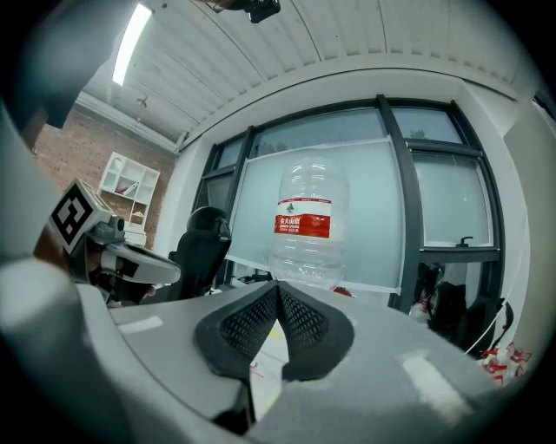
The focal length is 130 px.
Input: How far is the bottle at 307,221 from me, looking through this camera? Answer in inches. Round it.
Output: Its depth is about 13 inches.
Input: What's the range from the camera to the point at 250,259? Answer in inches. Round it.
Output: Estimated at 48 inches.
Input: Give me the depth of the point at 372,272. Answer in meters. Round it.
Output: I'd estimate 0.75 meters.
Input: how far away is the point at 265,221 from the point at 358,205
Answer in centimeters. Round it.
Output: Just about 80 centimeters.
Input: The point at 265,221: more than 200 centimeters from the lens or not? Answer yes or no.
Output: no
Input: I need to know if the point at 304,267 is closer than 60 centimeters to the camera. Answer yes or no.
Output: yes
